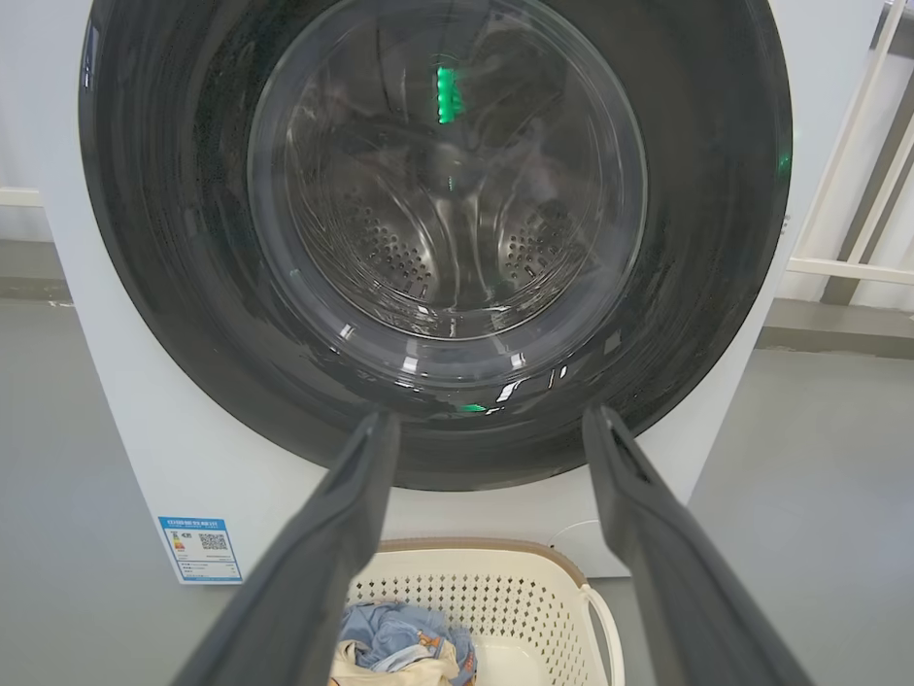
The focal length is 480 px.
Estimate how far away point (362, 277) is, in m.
0.394
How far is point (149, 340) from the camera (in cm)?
36.0
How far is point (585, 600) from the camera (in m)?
0.433
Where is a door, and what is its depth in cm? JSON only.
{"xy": [176, 243], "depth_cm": 31.2}
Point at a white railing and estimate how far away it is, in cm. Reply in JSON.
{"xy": [904, 272], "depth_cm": 119.3}
